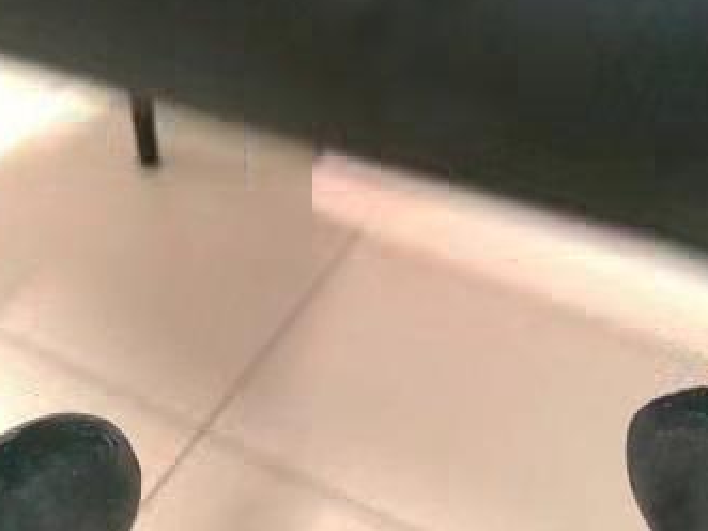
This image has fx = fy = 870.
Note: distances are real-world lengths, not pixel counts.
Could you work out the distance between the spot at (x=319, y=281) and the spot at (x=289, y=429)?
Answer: Approx. 0.200 m
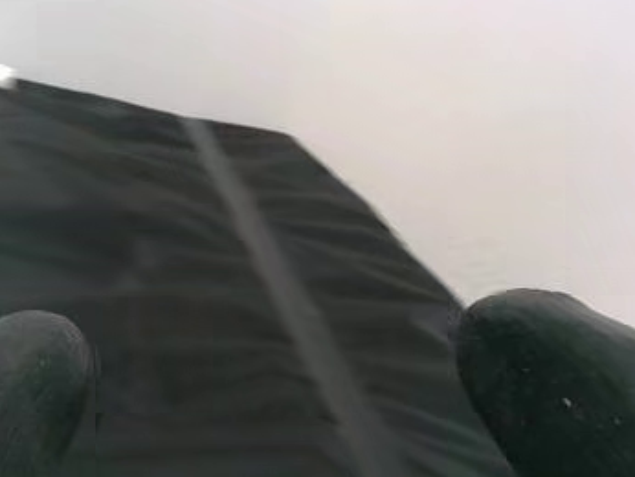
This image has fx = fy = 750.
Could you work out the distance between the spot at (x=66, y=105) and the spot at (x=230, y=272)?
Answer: Approx. 0.292 m
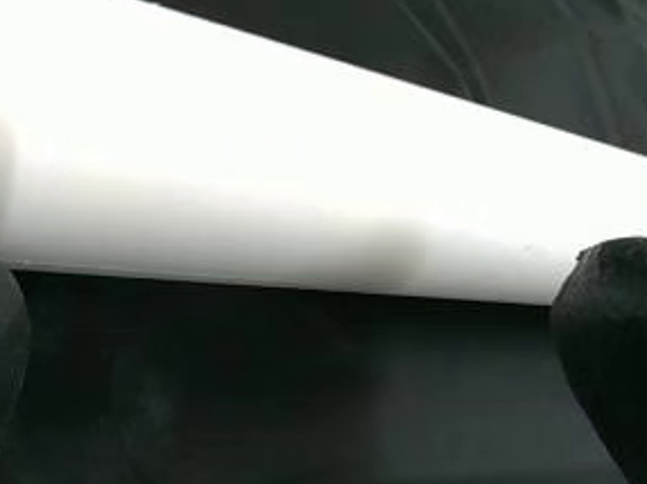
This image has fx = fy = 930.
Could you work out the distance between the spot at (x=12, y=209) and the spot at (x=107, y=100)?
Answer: Approx. 0.016 m
